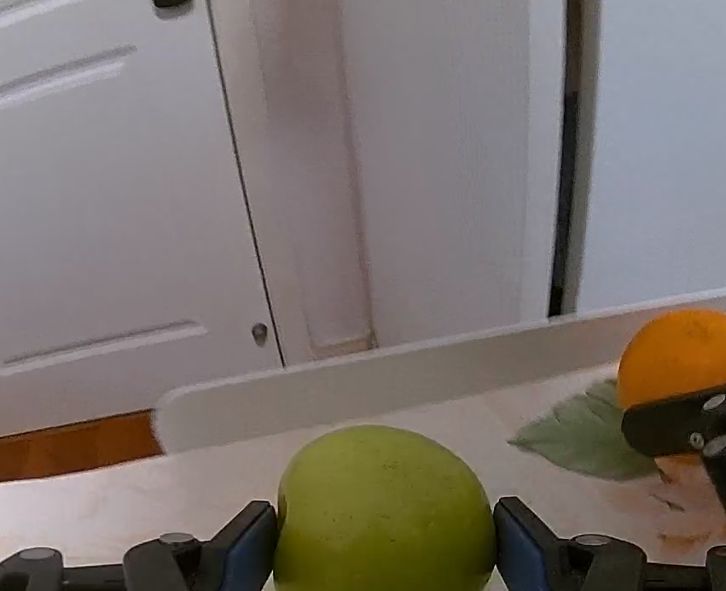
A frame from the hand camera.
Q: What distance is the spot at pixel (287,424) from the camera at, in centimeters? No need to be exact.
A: 25 centimeters.
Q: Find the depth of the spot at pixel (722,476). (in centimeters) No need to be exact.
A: 12 centimeters.
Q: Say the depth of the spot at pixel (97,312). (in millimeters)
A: 1189 millimeters.
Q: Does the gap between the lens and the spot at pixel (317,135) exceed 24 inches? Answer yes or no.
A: Yes.
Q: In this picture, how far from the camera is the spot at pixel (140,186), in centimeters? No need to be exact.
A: 107 centimeters.
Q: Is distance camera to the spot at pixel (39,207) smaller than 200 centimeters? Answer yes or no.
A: Yes.
